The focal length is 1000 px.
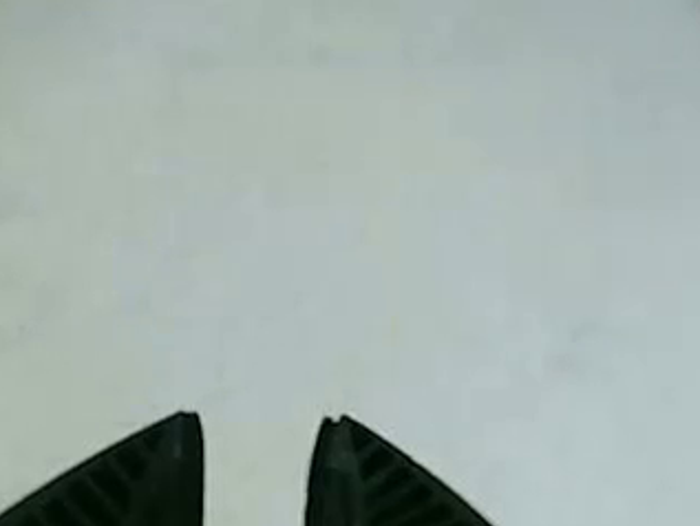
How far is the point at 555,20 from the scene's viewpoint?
1.083 ft

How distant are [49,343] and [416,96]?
0.132 metres

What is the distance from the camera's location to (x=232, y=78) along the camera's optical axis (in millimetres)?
277

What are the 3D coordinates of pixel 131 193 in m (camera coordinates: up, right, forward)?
(0.019, -0.058, 0.261)

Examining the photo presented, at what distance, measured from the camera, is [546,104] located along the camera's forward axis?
0.327 metres

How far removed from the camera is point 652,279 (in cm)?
34.6

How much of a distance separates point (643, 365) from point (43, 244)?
0.658 ft

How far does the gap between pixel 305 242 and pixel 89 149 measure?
0.067 m

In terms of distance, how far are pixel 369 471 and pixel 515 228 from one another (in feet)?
0.690

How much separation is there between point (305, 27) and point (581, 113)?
99 mm

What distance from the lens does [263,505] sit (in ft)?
0.907

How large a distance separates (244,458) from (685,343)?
0.162 metres

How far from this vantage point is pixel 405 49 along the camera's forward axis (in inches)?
11.94

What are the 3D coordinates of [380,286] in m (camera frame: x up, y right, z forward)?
(-0.007, 0.009, 0.298)

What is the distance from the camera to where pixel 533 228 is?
1.062 ft

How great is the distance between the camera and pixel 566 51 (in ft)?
1.088

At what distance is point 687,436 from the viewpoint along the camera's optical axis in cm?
35.2

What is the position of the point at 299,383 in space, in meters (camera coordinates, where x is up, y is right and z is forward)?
(-0.034, -0.014, 0.283)
